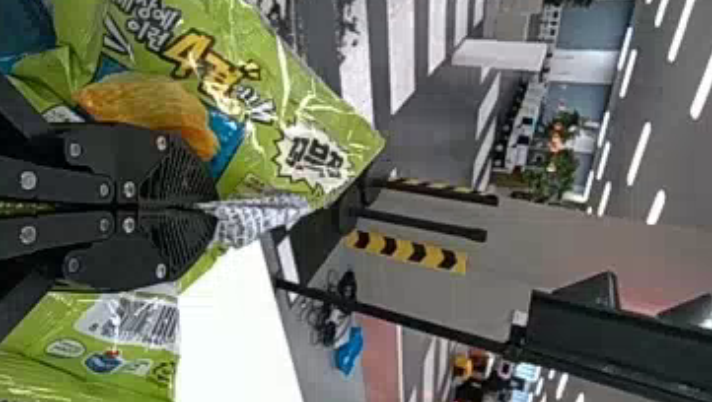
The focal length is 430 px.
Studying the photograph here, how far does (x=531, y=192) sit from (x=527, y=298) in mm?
8273

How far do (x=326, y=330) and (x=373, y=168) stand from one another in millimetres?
1165

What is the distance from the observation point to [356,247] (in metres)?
2.847

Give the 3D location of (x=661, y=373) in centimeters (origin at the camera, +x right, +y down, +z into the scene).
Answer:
(109.2, 61.9, 152.9)

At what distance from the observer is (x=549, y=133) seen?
33.719ft

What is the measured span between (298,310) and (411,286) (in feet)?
2.376

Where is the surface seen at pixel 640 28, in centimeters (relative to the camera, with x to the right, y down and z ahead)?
(702.3, -427.8, 1070.1)

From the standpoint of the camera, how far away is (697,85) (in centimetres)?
547.2

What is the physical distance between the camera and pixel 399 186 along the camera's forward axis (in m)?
2.968

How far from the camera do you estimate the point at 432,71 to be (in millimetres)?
4014

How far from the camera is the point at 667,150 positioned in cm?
611.2

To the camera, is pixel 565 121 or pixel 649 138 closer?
pixel 649 138

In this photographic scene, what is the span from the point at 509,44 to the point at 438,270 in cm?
323.0

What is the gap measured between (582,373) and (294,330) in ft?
4.850

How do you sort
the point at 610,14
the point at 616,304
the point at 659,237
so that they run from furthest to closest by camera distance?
1. the point at 610,14
2. the point at 659,237
3. the point at 616,304

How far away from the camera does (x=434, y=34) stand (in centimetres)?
388.4

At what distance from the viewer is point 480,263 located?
2.596 metres

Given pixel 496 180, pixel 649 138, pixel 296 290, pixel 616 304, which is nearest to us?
pixel 616 304

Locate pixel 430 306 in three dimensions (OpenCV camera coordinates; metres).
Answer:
(0.502, 0.713, 2.884)

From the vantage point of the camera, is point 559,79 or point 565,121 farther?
point 559,79

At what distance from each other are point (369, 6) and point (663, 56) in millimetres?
7486

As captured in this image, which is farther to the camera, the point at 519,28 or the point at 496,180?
the point at 496,180

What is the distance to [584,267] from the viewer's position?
2.485 metres
